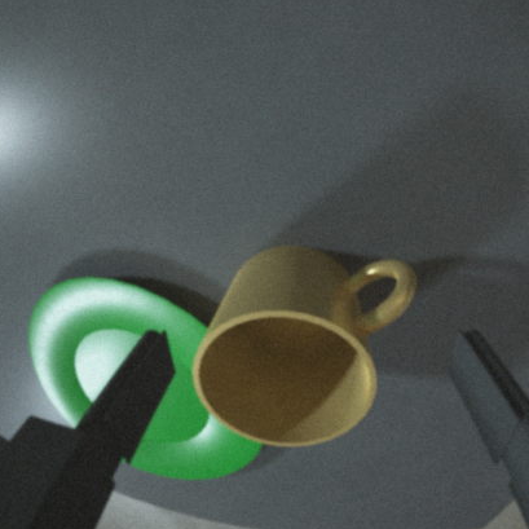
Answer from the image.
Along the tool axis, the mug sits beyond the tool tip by 4.7 inches.
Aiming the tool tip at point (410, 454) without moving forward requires 3.9 inches to the right and 8.7 inches down.
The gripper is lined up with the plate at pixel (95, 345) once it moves 7.4 inches to the left and 3.6 inches down.
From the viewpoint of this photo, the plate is 9.7 inches away.
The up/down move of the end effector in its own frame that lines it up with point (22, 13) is 7.6 inches up.
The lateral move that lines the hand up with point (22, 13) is 9.1 inches to the left.
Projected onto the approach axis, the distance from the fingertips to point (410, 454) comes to 5.0 inches.
